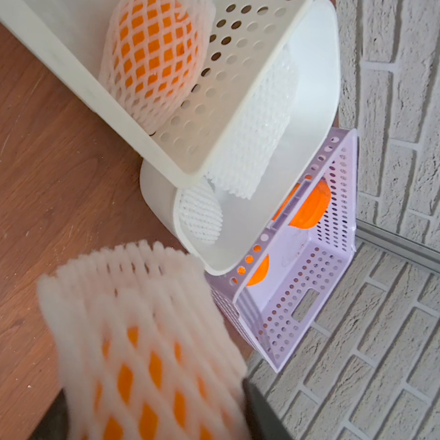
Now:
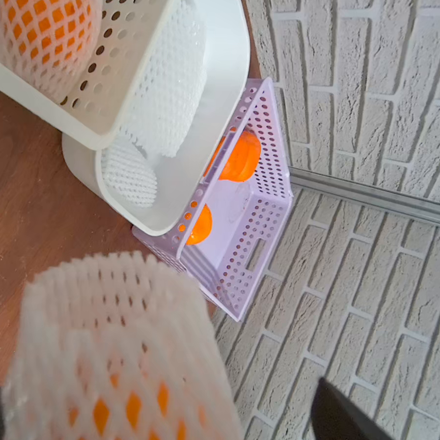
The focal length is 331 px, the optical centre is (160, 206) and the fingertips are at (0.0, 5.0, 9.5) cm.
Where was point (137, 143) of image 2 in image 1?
[210, 178]
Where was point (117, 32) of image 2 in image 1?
[215, 72]
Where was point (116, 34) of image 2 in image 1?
[214, 74]
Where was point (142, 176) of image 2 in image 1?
[210, 213]
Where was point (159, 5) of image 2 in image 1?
[265, 52]
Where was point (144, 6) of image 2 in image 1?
[248, 51]
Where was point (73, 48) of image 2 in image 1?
[175, 86]
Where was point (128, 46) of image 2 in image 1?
[226, 88]
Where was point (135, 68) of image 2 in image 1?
[232, 112]
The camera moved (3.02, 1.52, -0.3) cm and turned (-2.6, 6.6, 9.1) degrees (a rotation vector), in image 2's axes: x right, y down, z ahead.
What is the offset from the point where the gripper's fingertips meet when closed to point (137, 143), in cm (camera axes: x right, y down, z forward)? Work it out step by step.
In image 1: (210, 178)
Lens distortion: small
Without the rotation = (210, 178) rotated by (2.6, -6.6, -9.1) degrees = (166, 159)
Disparity in x = 166 − 137 = 29 px
Pixels from centre = 166 − 160 = 6 px
Depth = (focal length × move right − pixels from centre × move ahead) / disparity = (331 × 3.02 − 6 × (-0.3)) / 29 = (999.62 − (-1.8)) / 29 = 1001.42 / 29 = 34.5 cm
Right of the camera ≈ -2.4 cm
Down from the camera ≈ -6.1 cm
From the fingertips = (right, down, depth) − fingertips = (-2.4, -6.1, 34.5) − (0.0, 5.0, 9.5) = (-2.4, -11.1, 25.0) cm
Between the fingers? no
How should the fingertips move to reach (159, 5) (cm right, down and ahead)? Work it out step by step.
In image 1: (265, 52)
Lens distortion: small
Without the rotation = (265, 52) rotated by (2.6, -6.6, -9.1) degrees = (200, 26)
Disparity in x = 200 − 159 = 41 px
Pixels from centre = 200 − 160 = 40 px
Depth = (focal length × move right − pixels from centre × move ahead) / disparity = (331 × 3.02 − 40 × (-0.3)) / 41 = (999.62 − (-12)) / 41 = 1011.62 / 41 = 24.7 cm
Right of the camera ≈ -0.1 cm
Down from the camera ≈ -14.2 cm
From the fingertips = (right, down, depth) − fingertips = (-0.1, -14.2, 24.7) − (0.0, 5.0, 9.5) = (-0.1, -19.2, 15.2) cm
Between the fingers? no
